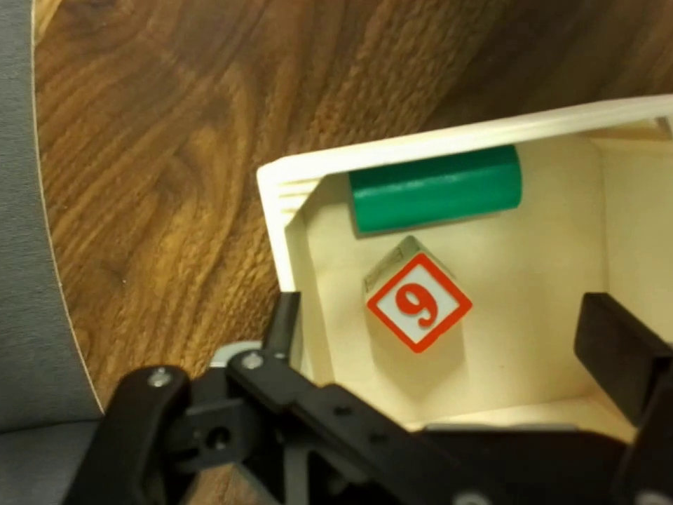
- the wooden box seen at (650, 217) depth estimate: 18.5 centimetres.
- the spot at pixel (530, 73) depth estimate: 20.3 centimetres.
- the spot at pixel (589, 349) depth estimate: 15.1 centimetres.
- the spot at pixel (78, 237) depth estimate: 21.9 centimetres.
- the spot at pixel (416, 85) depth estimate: 20.4 centimetres.
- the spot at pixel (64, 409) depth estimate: 93.5 centimetres.
